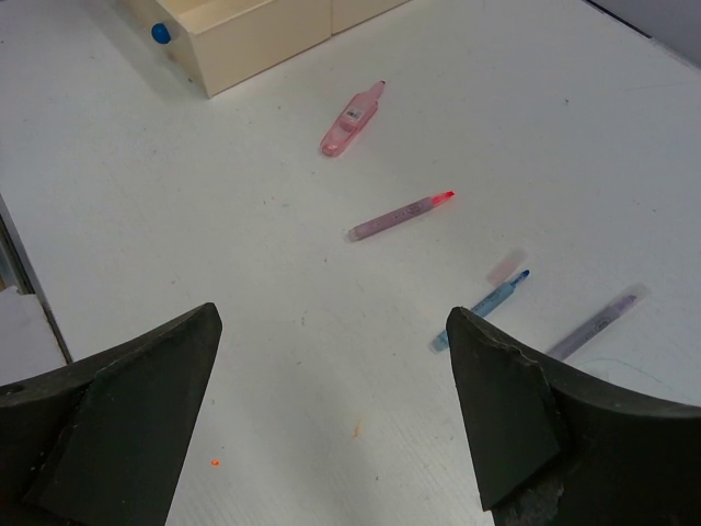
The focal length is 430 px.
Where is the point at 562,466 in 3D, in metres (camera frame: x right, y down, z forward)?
(0.036, 0.034, 0.072)

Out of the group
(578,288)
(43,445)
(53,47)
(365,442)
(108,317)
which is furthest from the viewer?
(53,47)

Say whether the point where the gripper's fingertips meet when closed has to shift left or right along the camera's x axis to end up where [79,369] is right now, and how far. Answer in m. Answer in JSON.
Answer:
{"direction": "left", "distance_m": 0.050}

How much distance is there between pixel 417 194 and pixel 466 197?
45 millimetres

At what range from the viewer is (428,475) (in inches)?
11.24

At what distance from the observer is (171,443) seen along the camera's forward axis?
0.369 feet

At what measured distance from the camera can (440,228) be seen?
1.245 feet

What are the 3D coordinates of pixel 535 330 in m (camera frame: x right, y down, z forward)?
(0.145, 0.048, 0.337)

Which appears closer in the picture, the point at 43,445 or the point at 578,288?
the point at 43,445

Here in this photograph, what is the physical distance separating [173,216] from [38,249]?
0.367ft

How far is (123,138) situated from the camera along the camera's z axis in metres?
0.418

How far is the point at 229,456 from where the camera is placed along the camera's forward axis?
0.941 ft

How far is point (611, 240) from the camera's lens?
38.0 cm

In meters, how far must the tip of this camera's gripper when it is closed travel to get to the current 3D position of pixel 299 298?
0.197

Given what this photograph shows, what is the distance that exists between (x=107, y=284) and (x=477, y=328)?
32.0cm

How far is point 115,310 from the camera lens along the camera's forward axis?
0.333m

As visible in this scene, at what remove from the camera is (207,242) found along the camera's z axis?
1.197 ft

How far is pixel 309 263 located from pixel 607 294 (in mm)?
249

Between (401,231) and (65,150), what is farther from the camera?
(65,150)

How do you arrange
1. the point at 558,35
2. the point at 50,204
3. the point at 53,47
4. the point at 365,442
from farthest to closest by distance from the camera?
the point at 558,35
the point at 53,47
the point at 50,204
the point at 365,442

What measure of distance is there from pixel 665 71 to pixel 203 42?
514mm

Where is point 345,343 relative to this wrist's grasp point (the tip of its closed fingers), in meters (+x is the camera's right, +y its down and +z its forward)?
(0.002, 0.040, 0.177)

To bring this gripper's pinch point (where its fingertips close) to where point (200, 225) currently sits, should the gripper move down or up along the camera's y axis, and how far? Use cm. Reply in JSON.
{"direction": "up", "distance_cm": 5.5}

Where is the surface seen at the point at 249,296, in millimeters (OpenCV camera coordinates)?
(-81, 21, 342)

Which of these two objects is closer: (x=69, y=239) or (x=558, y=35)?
(x=69, y=239)

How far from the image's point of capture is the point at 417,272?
0.358 meters

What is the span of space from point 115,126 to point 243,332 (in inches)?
10.35
